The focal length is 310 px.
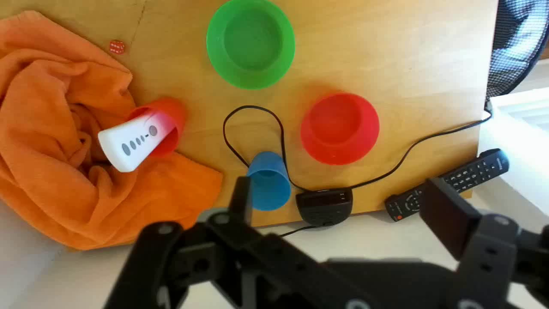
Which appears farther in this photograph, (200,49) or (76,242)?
(76,242)

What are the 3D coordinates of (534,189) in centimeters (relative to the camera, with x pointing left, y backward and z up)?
(-41.4, -50.6, -5.4)

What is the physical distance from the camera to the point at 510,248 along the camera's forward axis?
0.303ft

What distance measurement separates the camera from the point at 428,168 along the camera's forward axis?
56.9cm

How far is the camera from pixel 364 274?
0.296ft

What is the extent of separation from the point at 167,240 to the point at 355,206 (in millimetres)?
546

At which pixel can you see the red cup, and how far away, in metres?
[171,110], 0.456 metres

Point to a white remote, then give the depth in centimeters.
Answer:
[133, 141], 40.2 centimeters

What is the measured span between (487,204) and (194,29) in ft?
1.969

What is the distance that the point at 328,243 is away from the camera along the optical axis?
575 millimetres

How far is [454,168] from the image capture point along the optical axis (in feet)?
1.862

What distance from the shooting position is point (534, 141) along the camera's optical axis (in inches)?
21.23

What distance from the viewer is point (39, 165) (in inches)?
17.23

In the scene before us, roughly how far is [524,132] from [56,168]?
0.765 metres

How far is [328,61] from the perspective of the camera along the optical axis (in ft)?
1.564

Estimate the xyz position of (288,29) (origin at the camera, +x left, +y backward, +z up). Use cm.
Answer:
(-1.6, -41.7, 16.7)

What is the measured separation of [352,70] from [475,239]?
1.380ft

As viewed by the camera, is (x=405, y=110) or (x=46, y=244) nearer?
(x=405, y=110)

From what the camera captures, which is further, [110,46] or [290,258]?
[110,46]
